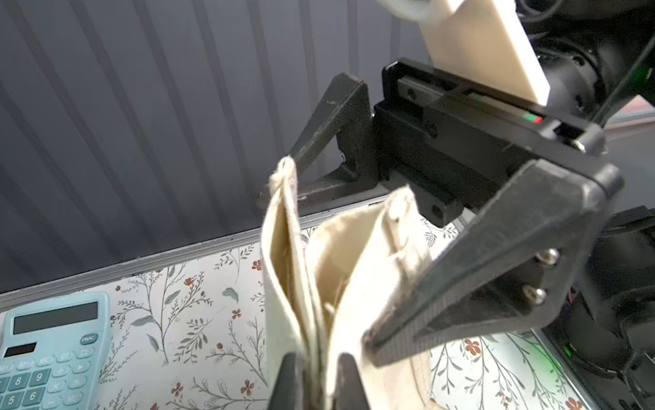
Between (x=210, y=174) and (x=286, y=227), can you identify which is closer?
(x=286, y=227)

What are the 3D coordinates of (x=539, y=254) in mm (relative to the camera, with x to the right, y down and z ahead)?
(67, 14, 113)

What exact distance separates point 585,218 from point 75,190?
0.537 metres

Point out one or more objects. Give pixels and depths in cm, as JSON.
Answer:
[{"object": "light-blue calculator", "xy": [37, 371], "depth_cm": 37.5}]

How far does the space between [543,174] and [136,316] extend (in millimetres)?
470

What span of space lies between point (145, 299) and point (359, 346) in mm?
432

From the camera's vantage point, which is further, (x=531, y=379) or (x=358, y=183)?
(x=531, y=379)

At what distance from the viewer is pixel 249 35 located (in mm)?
386

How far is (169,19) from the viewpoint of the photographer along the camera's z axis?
353 millimetres

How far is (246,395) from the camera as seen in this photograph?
0.368m

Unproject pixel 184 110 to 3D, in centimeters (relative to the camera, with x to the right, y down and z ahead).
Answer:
(-18.1, -11.1, 42.0)

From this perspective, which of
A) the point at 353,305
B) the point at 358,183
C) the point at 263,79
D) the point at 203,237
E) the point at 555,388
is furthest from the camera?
the point at 203,237

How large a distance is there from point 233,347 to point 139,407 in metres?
0.105

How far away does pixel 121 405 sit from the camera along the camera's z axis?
368 mm

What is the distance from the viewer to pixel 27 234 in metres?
0.471

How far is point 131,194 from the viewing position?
475mm

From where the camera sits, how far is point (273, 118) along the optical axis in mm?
460

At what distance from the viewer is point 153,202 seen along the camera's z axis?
49.5 cm
